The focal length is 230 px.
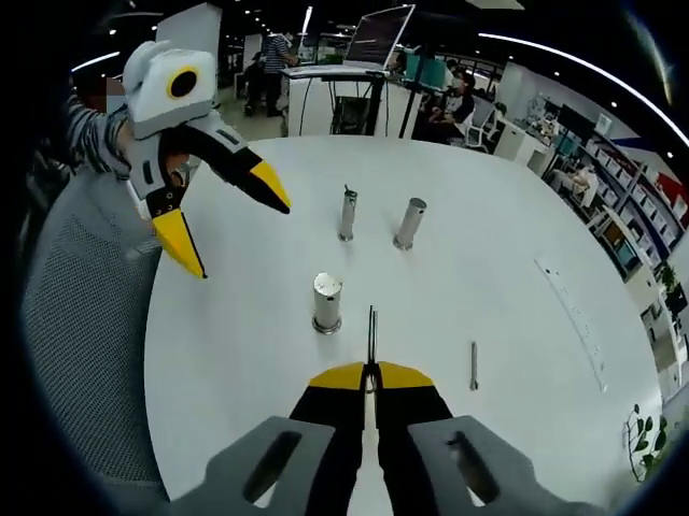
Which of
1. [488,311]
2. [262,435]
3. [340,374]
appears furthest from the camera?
[488,311]

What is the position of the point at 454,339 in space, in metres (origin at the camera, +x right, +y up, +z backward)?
(0.098, -0.078, -0.210)

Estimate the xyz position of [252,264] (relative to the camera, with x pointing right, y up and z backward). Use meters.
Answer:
(-0.116, -0.003, -0.230)

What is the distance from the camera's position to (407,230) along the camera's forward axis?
0.26 m

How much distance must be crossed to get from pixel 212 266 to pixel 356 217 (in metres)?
0.19

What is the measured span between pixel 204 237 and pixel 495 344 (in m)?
0.37

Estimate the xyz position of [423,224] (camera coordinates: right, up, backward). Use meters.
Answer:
(0.094, 0.056, -0.320)

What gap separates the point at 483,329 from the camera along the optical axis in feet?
0.72

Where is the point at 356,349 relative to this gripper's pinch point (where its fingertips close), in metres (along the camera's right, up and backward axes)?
(-0.006, -0.015, -0.066)

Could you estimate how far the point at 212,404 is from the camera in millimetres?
133

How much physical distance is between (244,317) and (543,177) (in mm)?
4165

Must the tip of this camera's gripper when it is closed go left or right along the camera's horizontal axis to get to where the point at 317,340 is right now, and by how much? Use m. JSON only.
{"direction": "left", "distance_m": 0.041}

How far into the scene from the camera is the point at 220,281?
209 millimetres

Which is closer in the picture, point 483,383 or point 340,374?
point 340,374

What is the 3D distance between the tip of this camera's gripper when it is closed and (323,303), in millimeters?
56

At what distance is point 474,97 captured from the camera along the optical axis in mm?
1815

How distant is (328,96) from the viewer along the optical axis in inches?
59.12

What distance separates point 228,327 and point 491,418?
10.52 inches

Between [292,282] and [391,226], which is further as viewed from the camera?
[391,226]

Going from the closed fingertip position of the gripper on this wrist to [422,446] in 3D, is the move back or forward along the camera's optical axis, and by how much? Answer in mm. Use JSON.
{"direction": "back", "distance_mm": 81}

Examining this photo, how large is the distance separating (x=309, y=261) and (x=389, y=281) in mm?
89

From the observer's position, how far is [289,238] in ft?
0.86

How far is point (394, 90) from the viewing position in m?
1.54

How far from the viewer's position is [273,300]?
0.683ft

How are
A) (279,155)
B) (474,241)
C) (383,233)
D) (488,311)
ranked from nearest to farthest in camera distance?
(488,311)
(383,233)
(474,241)
(279,155)

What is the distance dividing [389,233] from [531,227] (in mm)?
356

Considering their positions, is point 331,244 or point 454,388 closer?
point 454,388
